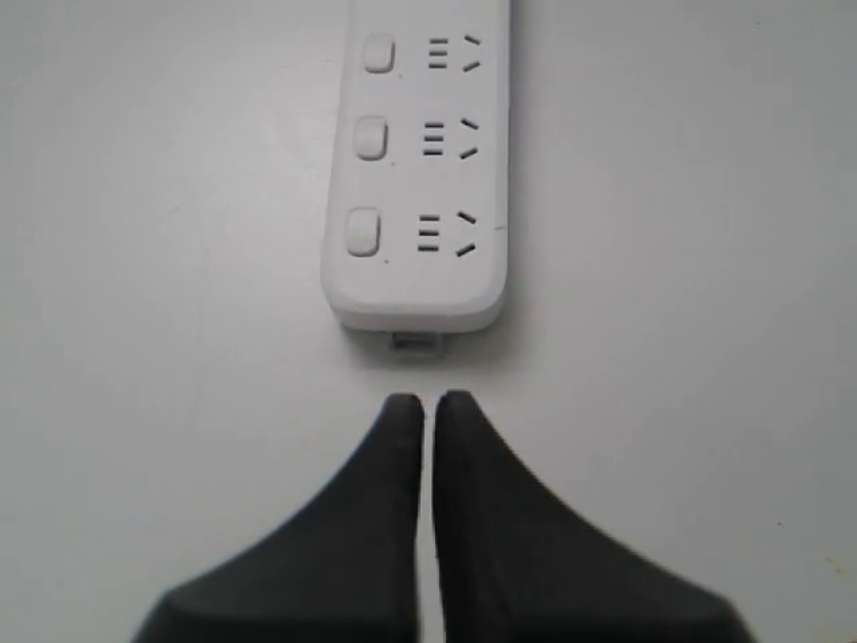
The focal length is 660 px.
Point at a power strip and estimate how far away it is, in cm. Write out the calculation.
Pixel: (415, 253)
Edge pixels: (334, 165), (506, 167)
Apparent size = √((506 - 334)² + (167 - 165)²) = 172 px
Physical size ≈ 6.9 cm
Distance from the camera = focal length × physical size / apparent size = 660 × 6.9 / 172 = 26.5 cm
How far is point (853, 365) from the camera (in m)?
0.252
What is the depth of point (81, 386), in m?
0.265
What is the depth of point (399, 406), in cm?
10.9
